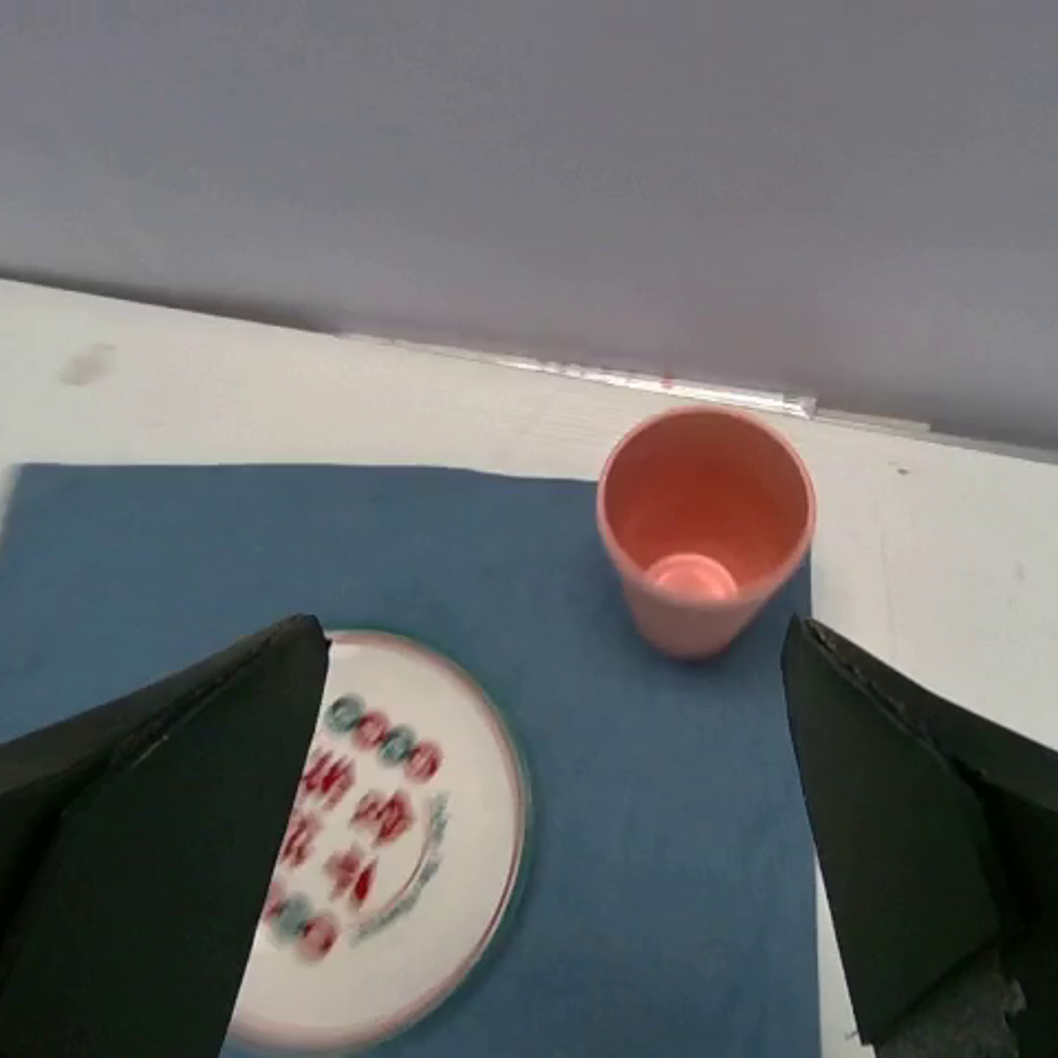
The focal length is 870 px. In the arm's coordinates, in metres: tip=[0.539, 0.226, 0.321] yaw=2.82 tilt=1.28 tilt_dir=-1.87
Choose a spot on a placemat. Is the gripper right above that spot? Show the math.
Placemat: pixel (660, 937)
Spot straight below the gripper: (627, 806)
Offset right in the picture ~ 0.015 m
Offset up in the picture ~ -0.060 m
Picture right, in the arm's axes = (cos(yaw), sin(yaw)) = (cos(2.82), sin(2.82)) = (-0.949, 0.316)
Picture up, in the arm's axes = (-sin(yaw), cos(yaw)) = (-0.316, -0.949)
Move = offset right * picture right + offset up * picture up = 0.015 * (-0.949, 0.316) + (-0.060) * (-0.316, -0.949) = (0.005, 0.062) m
New position = tip + move = (0.539, 0.226) + (0.005, 0.062) = (0.544, 0.288) m
Distance to move = sqrt(0.005**2 + 0.062**2) = 0.062 m
Lined up (within 0.02 m)? 0.062 >= 0.02, so no
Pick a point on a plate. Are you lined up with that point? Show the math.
Plate: pixel (400, 860)
Spot straight below the gripper: (627, 806)
Offset right in the picture ~ -0.112 m
Offset up in the picture ~ -0.027 m
Picture right, in the arm's axes = (cos(yaw), sin(yaw)) = (cos(2.82), sin(2.82)) = (-0.949, 0.316)
Picture up, in the arm's axes = (-sin(yaw), cos(yaw)) = (-0.316, -0.949)
Move = offset right * picture right + offset up * picture up = -0.112 * (-0.949, 0.316) + (-0.027) * (-0.316, -0.949) = (0.115, -0.010) m
New position = tip + move = (0.539, 0.226) + (0.115, -0.010) = (0.654, 0.216) m
Distance to move = sqrt(0.115**2 + (-0.010)**2) = 0.115 m
Lined up (within 0.02 m)? 0.115 >= 0.02, so no
